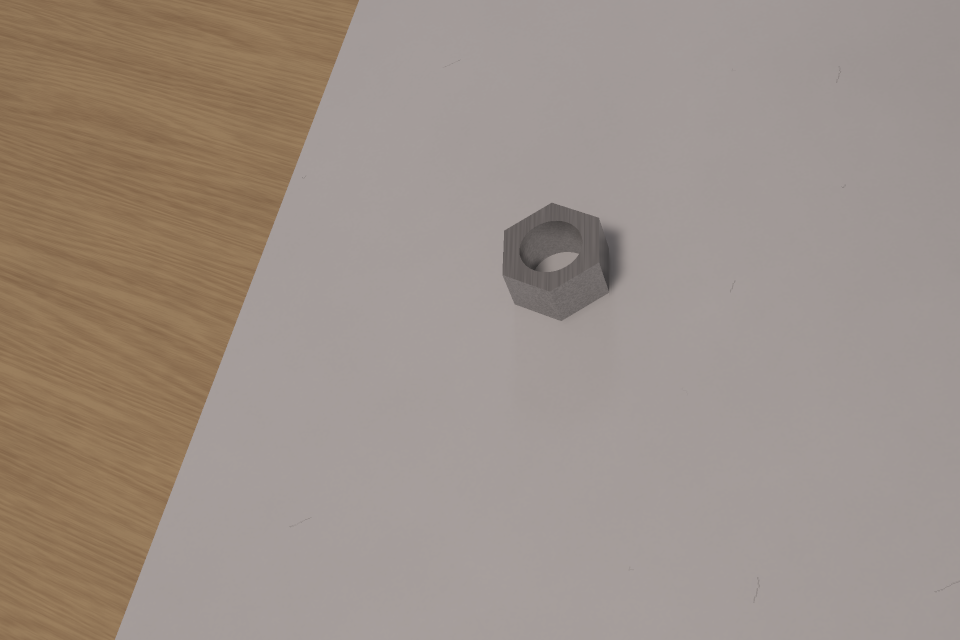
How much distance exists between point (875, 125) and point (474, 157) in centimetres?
8.4

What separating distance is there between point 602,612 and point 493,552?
0.079 feet

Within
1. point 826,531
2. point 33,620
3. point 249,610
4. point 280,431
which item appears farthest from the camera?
point 33,620

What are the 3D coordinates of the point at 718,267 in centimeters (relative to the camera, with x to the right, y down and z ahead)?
(4.7, -1.0, 31.5)

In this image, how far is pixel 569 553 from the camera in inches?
11.32

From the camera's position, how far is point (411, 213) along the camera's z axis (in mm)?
345

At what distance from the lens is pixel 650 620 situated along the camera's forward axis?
0.28 metres

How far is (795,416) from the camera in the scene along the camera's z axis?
0.29 metres

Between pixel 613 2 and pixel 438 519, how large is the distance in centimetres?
13.4

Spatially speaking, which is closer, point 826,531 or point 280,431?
point 826,531

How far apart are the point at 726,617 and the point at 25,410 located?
503 millimetres

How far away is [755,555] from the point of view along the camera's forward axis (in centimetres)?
27.8

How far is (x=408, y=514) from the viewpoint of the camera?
0.988 ft

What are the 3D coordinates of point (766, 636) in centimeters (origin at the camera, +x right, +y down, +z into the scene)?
(4.8, 5.3, 26.9)

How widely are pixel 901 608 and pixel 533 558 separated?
6.4cm

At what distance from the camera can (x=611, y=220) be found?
1.081 feet

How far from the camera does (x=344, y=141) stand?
0.36 m

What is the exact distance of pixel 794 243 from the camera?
0.31 meters

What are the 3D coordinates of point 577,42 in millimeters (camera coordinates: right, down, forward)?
(22, -62, 362)

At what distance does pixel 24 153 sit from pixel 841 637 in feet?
2.08

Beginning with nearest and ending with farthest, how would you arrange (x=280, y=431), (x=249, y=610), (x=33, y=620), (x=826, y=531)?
(x=826, y=531), (x=249, y=610), (x=280, y=431), (x=33, y=620)

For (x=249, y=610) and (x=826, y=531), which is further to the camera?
(x=249, y=610)
